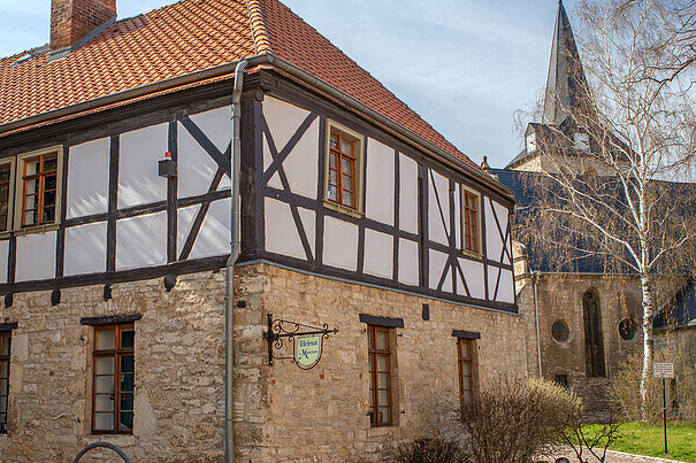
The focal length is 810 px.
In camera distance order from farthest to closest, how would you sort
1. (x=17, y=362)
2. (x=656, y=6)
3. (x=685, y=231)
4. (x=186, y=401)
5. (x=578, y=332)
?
(x=578, y=332) > (x=685, y=231) > (x=656, y=6) > (x=17, y=362) > (x=186, y=401)

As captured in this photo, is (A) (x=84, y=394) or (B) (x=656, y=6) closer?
(A) (x=84, y=394)

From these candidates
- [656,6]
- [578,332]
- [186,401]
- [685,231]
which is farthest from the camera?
[578,332]

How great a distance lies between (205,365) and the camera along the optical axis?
9.72 m

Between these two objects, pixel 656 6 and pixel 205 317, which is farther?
pixel 656 6

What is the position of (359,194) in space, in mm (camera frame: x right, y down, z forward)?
(164, -538, 11878)

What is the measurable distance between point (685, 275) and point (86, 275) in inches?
1069

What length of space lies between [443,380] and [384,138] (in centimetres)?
406

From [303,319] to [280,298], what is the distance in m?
0.54

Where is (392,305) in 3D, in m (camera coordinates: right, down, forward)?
(0.67, 1.11, 12.15)

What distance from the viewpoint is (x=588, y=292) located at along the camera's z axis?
109ft

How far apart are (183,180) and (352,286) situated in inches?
108

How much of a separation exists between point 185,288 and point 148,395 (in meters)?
1.44

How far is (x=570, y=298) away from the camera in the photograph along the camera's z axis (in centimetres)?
3254

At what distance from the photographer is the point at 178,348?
394 inches

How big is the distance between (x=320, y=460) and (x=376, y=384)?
1.97 metres

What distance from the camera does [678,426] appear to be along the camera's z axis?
26.2 meters

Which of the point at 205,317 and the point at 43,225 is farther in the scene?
the point at 43,225

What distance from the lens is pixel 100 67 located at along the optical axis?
13.4 meters

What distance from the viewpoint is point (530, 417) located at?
39.4 ft

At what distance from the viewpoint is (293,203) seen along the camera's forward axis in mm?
10502

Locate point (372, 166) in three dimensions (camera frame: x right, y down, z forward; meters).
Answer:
(0.36, -0.99, 12.22)

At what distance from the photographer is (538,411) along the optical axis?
1229cm
